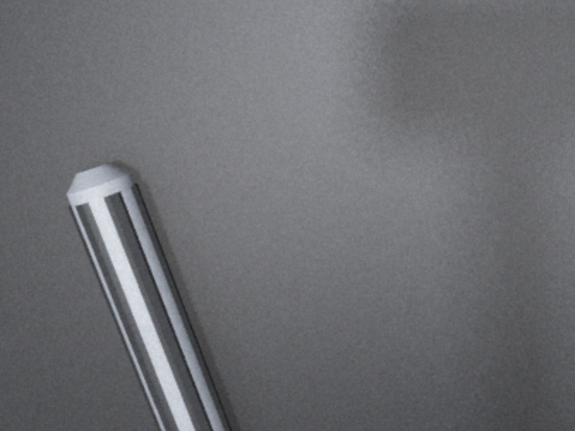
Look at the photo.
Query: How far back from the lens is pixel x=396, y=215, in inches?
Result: 6.4 in
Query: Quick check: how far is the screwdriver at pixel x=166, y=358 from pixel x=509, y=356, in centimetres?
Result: 6.3 cm
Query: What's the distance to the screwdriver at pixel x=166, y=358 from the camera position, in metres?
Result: 0.163 m
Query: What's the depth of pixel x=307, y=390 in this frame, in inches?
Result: 6.8 in
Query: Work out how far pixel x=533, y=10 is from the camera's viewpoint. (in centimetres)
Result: 15.2 cm
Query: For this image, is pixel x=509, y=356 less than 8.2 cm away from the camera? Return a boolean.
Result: false
